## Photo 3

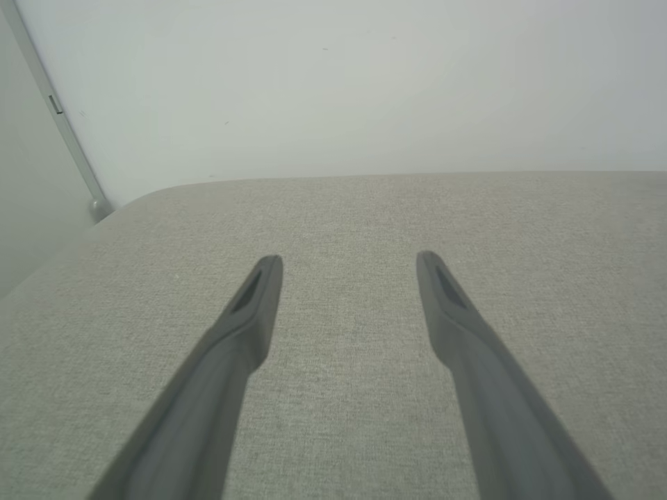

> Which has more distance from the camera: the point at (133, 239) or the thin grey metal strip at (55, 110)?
The thin grey metal strip at (55, 110) is the farther one.
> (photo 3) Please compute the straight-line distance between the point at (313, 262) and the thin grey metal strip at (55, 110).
I get 76.5 centimeters.
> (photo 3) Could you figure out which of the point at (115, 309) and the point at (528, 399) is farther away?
Looks like the point at (115, 309).
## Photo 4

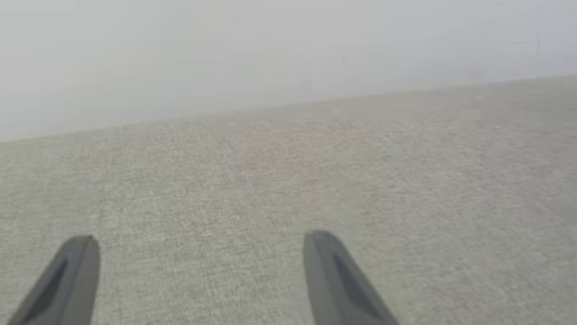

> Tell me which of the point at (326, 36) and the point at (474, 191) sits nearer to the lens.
The point at (474, 191) sits closer.
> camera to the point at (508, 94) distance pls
The depth is 39.7 centimeters.
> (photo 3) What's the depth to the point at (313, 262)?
Its depth is about 32.0 centimeters.
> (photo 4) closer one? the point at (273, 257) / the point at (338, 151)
The point at (273, 257) is closer.
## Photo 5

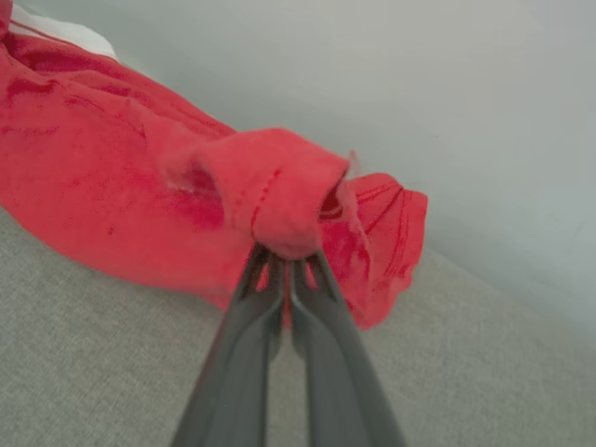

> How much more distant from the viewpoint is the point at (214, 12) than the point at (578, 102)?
9.4 centimeters, approximately.
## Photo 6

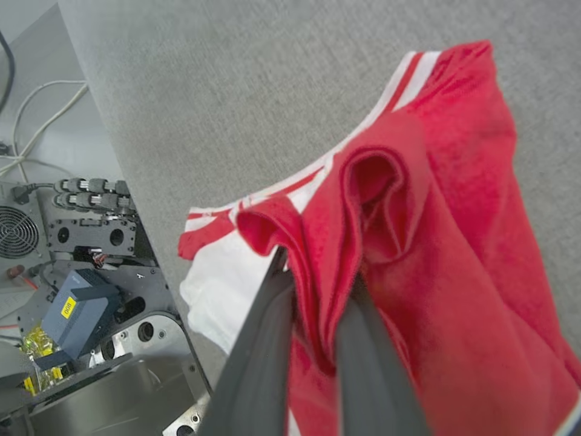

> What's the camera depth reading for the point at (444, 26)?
Approximately 13.7 centimeters.
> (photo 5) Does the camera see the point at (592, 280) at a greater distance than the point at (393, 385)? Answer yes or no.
yes
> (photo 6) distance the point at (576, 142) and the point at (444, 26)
Close to 8.0 centimeters.
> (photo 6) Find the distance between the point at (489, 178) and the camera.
The depth is 12.1 centimeters.
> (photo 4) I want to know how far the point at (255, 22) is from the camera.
51.7 centimeters.
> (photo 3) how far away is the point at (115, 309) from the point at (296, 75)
I'd say 51.0 centimeters.
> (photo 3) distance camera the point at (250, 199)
Close to 46.3 centimeters.
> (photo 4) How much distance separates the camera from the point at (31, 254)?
About 20.2 centimeters.
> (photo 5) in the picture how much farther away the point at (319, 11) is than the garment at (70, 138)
Roughly 13.7 centimeters farther from the camera.
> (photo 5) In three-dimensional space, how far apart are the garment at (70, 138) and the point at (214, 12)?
Close to 25.8 centimeters.
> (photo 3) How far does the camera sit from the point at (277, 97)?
65.5 centimeters.
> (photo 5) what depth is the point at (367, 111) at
That's 40.9 centimeters.
